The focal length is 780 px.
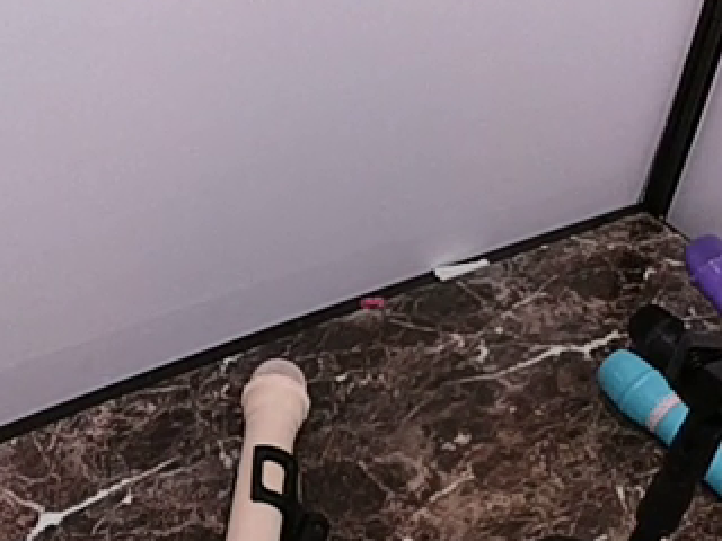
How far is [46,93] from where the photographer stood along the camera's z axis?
1.523 ft

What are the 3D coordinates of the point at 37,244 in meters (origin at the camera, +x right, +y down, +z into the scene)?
(-0.228, -0.021, 0.515)

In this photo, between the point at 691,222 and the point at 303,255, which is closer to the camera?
the point at 303,255

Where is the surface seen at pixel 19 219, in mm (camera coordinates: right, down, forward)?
(-234, -38, 496)

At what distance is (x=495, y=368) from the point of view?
2.123 ft

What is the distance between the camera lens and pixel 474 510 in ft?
1.702

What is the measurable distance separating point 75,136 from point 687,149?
741 mm

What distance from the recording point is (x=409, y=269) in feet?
2.522

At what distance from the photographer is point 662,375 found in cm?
59.7

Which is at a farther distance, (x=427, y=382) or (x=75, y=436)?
(x=427, y=382)

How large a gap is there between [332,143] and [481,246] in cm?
25.6

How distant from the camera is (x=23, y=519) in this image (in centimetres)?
47.7

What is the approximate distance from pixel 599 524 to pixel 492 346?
203 mm

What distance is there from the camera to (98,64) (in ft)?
1.566

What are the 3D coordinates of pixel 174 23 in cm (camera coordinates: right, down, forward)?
(-12.7, -16.5, 49.3)

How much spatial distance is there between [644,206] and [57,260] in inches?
29.08

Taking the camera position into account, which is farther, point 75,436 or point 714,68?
point 714,68

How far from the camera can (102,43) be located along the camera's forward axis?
472 millimetres

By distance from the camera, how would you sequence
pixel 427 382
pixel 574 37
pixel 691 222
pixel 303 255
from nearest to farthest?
pixel 427 382, pixel 303 255, pixel 574 37, pixel 691 222

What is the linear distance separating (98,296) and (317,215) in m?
0.198

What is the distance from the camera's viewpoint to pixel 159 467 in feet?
1.731

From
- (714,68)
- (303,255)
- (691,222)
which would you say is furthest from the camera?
(691,222)

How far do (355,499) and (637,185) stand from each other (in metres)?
0.621
